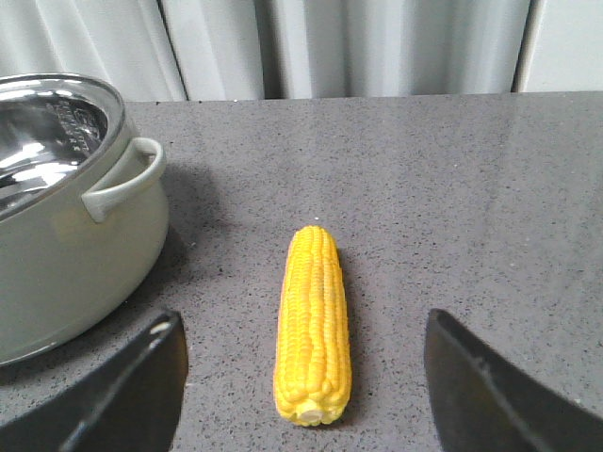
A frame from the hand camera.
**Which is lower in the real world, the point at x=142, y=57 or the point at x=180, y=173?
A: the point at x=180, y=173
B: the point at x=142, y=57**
A

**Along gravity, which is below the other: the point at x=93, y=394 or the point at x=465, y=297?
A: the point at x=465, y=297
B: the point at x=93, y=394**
A

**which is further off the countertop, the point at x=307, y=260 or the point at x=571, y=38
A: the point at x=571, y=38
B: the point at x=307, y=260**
A

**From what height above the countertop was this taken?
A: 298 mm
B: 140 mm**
A

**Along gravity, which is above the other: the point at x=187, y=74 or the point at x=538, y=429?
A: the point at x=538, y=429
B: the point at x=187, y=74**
A

